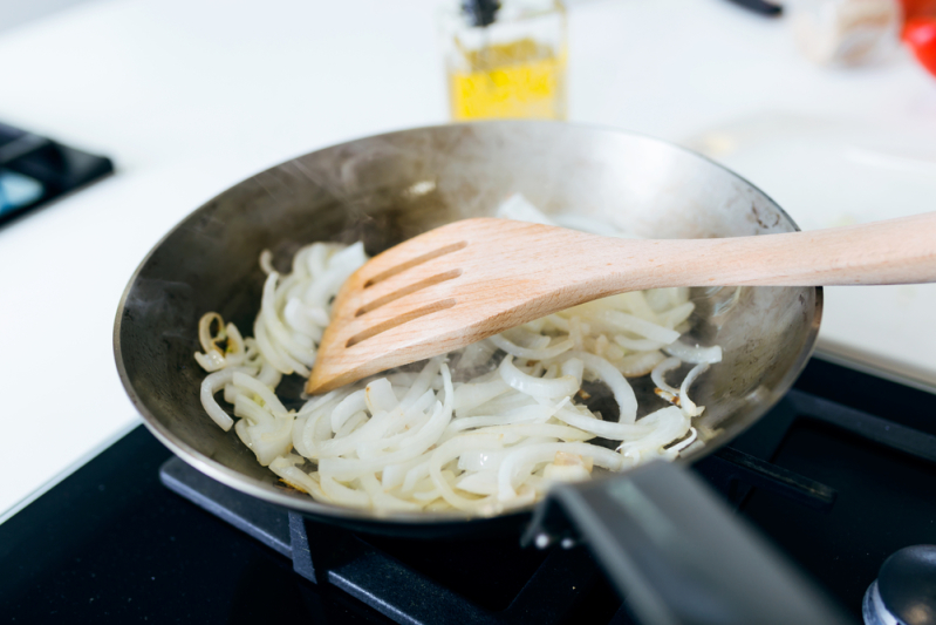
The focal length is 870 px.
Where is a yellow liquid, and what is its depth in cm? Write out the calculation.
Pixel: (510, 83)
Edge pixels: (451, 89), (565, 76)
Span in pixels = √((565 − 451)² + (89 − 76)²) = 115 px
Actual span ≈ 6.8 cm
Distance from the camera = focal length × actual span / span in pixels = 870 × 6.8 / 115 = 51.4 cm
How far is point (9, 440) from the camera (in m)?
0.378
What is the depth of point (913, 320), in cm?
40.8
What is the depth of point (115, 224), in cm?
50.3
